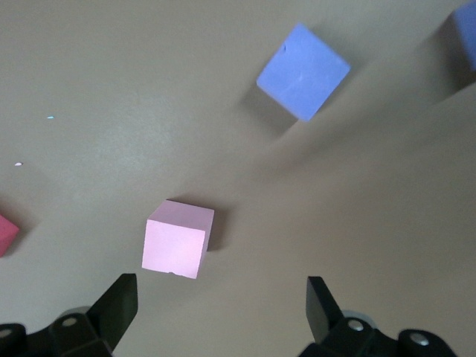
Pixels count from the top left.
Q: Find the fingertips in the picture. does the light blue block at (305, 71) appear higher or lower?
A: higher
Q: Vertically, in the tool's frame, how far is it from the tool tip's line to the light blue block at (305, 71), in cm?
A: up by 15.1
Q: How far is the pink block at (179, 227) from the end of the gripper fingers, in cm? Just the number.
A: 14.7
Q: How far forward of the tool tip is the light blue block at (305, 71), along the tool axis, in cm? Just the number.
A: 10.0
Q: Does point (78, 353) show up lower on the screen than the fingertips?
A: yes
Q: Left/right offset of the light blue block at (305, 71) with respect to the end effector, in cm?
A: right by 6.7
